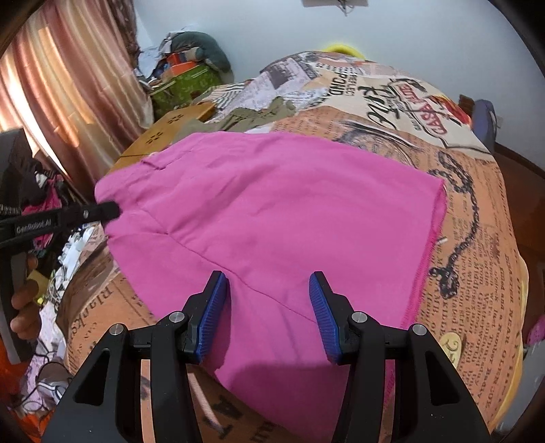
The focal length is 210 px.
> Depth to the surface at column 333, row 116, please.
Approx. 10.9 inches
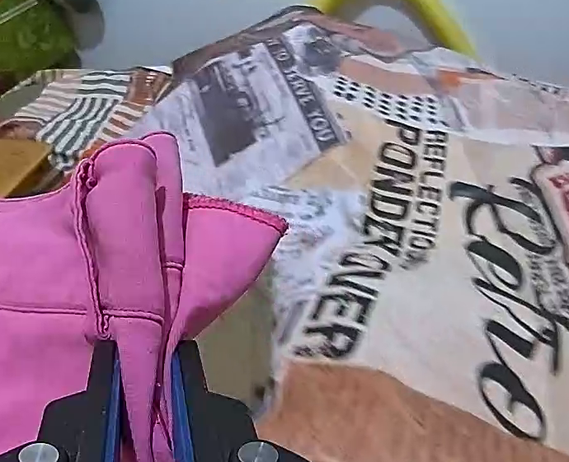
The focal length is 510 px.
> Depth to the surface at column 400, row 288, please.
Approx. 14.0 inches
